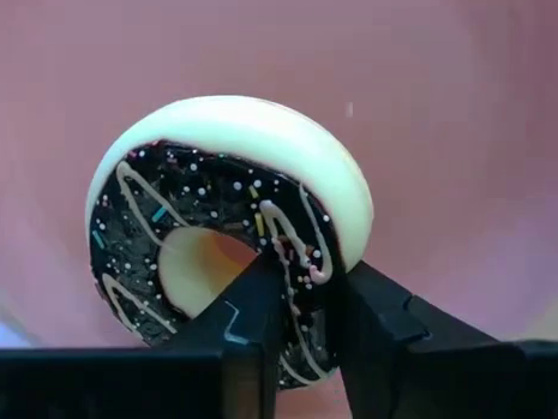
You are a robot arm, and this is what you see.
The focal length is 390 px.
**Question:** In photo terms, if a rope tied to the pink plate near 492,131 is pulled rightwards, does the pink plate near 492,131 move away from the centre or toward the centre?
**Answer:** away from the centre

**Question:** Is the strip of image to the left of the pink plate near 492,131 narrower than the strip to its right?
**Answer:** no

